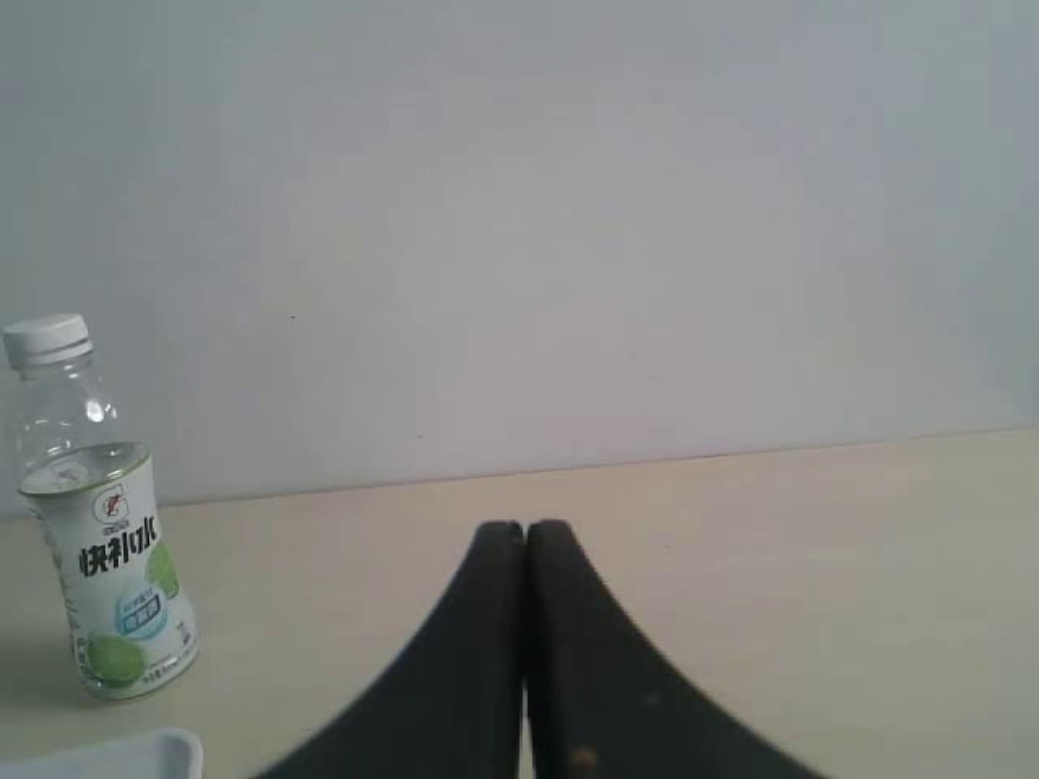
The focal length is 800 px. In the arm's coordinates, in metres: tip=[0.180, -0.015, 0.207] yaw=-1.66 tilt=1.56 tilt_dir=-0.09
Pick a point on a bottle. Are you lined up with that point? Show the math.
Bottle: pixel (107, 560)
Going straight down, the gripper lands: below the picture
Gap right in the picture: about -0.246 m
Gap up in the picture: about 0.284 m
Picture right, in the arm's axes = (cos(yaw), sin(yaw)) = (cos(-1.66), sin(-1.66)) = (-0.089, -0.996)
Picture up, in the arm's axes = (-sin(yaw), cos(yaw)) = (0.996, -0.089)
Move = gap right * picture right + gap up * picture up = -0.246 * (-0.089, -0.996) + 0.284 * (0.996, -0.089) = (0.305, 0.220) m
Target = tip + move = (0.180, -0.015) + (0.305, 0.220) = (0.485, 0.205) m
Length of the move = sqrt(0.305^2 + 0.220^2) = 0.376 m
Lined up (within 0.02 m)? 0.376 >= 0.02, so no
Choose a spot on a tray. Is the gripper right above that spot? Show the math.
Tray: pixel (114, 755)
Going straight down, the gripper lands: below the picture
Gap right in the picture: about -0.238 m
Gap up in the picture: about 0.223 m
Picture right, in the arm's axes = (cos(yaw), sin(yaw)) = (cos(-1.66), sin(-1.66)) = (-0.089, -0.996)
Picture up, in the arm's axes = (-sin(yaw), cos(yaw)) = (0.996, -0.089)
Move = gap right * picture right + gap up * picture up = -0.238 * (-0.089, -0.996) + 0.223 * (0.996, -0.089) = (0.243, 0.217) m
Target = tip + move = (0.180, -0.015) + (0.243, 0.217) = (0.423, 0.202) m
Length of the move = sqrt(0.243^2 + 0.217^2) = 0.326 m
Lined up (within 0.02 m)? 0.326 >= 0.02, so no
